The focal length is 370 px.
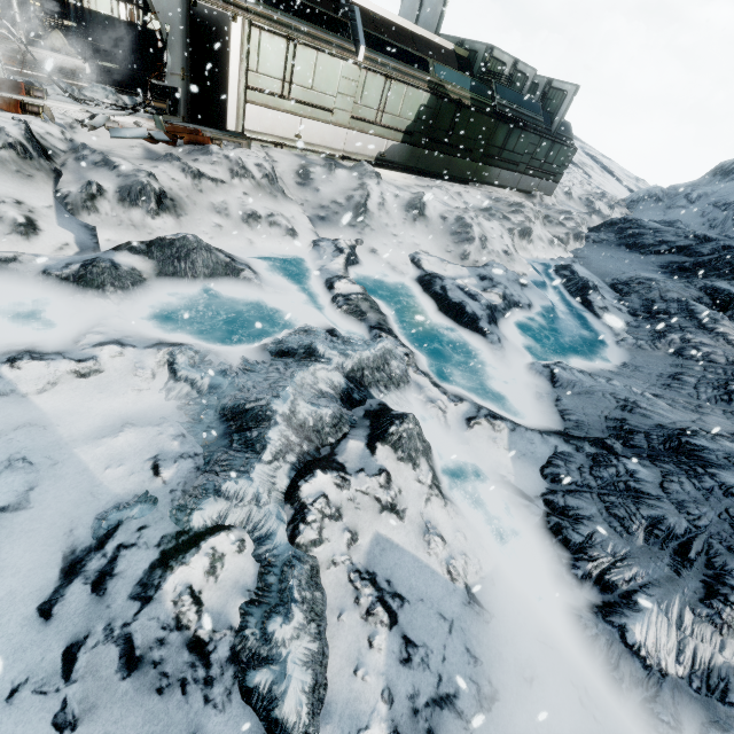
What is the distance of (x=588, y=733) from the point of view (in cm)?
321

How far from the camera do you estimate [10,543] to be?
298cm

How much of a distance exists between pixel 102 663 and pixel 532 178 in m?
23.6

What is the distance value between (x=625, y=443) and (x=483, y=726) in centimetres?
449

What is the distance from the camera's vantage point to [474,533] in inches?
172

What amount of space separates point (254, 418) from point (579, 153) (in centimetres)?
5671

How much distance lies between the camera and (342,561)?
11.1 feet

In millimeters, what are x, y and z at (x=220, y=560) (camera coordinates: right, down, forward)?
(-1221, 1614, 3064)

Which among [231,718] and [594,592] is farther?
[594,592]

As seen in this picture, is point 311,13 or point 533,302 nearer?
point 533,302

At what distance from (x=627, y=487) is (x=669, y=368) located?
233 inches

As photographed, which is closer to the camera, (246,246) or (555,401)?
(555,401)

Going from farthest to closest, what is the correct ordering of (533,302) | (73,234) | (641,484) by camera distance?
(533,302) > (73,234) > (641,484)

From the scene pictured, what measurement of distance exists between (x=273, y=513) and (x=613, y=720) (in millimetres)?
3636

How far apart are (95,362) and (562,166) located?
78.6ft

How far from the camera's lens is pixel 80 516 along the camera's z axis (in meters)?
3.25

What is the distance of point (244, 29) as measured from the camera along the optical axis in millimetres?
10008

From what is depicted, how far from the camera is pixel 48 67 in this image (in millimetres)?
12594

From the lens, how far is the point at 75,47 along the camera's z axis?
14.1 meters

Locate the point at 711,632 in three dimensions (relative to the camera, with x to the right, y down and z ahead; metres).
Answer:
(3.60, 2.78, 3.84)

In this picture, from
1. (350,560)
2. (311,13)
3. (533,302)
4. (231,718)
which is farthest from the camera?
(311,13)

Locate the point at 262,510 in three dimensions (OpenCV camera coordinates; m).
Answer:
(-0.99, 1.36, 3.47)

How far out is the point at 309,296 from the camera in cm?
773
